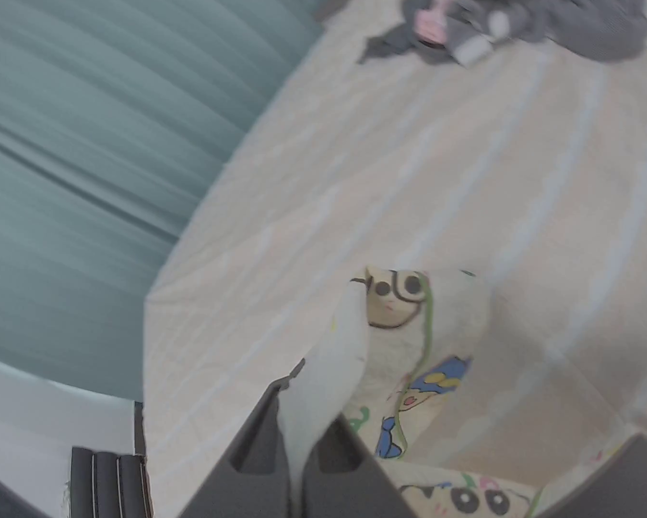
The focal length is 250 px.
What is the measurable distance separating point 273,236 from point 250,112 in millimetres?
945

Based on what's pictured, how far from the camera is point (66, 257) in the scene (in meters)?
0.87

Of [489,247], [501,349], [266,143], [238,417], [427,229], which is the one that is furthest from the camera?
[266,143]

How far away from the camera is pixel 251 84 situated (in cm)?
98.4

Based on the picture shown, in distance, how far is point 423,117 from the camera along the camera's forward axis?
0.30 m

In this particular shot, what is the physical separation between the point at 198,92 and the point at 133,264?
0.94 meters

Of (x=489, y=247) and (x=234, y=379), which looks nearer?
(x=489, y=247)

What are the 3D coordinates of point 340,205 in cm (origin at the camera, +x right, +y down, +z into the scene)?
(2.5, -7.5, 34.8)

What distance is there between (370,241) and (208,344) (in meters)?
0.37

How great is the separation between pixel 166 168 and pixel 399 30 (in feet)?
3.51

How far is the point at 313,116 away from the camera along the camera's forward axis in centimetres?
52.4

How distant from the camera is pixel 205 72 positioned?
848mm

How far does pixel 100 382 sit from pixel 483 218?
2.33 m

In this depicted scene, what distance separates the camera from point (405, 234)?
268mm

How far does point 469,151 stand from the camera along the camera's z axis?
24.3cm

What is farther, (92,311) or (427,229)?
(92,311)

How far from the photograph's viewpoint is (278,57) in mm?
992

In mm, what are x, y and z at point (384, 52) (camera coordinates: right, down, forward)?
(137, -413, 409)

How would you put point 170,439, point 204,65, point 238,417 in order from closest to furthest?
point 238,417 → point 170,439 → point 204,65

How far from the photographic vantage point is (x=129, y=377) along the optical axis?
4.743 ft

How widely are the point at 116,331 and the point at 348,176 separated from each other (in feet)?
5.64

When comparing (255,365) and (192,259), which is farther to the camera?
(192,259)

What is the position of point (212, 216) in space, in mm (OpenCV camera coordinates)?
(-350, -134, 732)
